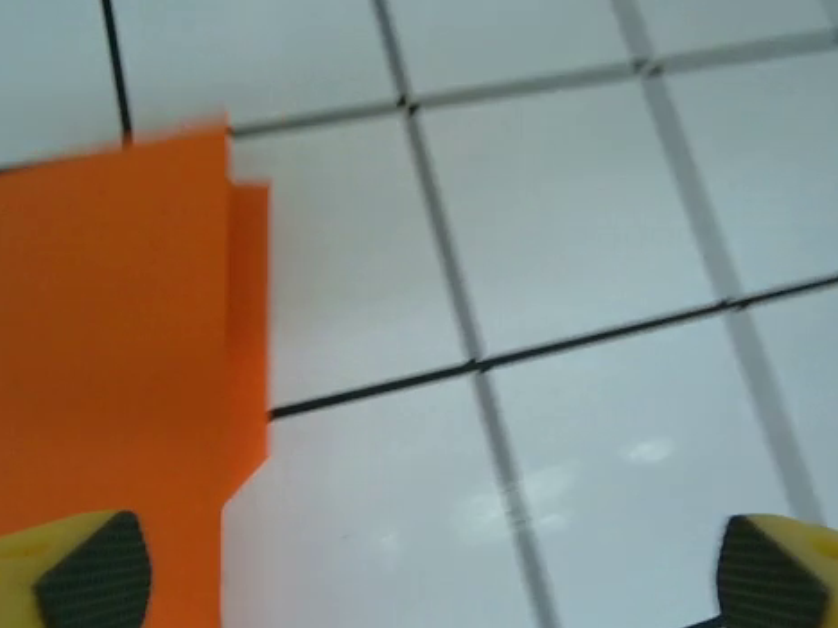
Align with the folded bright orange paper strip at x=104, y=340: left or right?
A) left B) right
A
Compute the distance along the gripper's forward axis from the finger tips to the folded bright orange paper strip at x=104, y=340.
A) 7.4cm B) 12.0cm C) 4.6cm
B
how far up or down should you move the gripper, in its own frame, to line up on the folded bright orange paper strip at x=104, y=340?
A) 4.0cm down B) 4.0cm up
A
